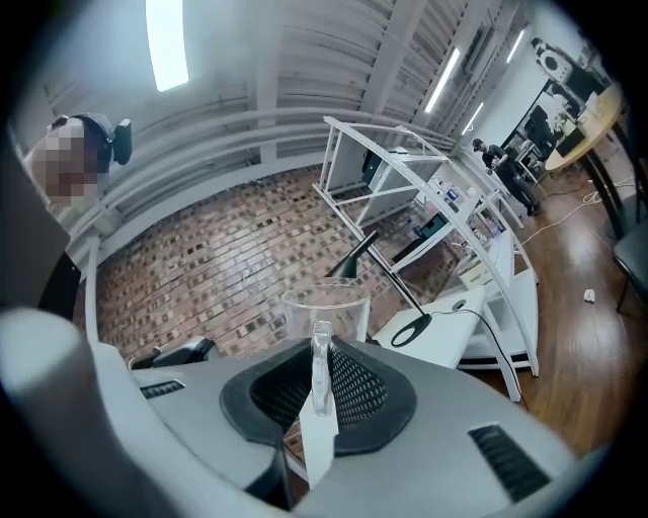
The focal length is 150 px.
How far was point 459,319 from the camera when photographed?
43.2 cm

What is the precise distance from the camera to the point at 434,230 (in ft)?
2.330

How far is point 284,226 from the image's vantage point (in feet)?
3.868

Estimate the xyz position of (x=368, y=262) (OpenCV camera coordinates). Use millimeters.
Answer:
(346, 24, 1168)

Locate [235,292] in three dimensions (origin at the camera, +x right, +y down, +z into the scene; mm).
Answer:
(-565, 214, 890)

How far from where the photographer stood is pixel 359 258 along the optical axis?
117.0 cm

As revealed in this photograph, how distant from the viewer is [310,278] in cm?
102.8

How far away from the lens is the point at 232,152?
3.843 ft

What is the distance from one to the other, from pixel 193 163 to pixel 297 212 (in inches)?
43.16

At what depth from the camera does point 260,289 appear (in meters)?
0.932

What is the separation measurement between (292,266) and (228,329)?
0.572m

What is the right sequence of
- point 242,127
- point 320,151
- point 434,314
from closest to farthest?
point 434,314
point 242,127
point 320,151

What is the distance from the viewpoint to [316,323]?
0.111 metres

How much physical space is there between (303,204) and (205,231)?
85.5 centimetres

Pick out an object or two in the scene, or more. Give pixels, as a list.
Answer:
- cup (326, 308)

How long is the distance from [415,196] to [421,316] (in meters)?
1.496

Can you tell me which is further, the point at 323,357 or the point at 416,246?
the point at 416,246

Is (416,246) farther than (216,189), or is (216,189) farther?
(216,189)
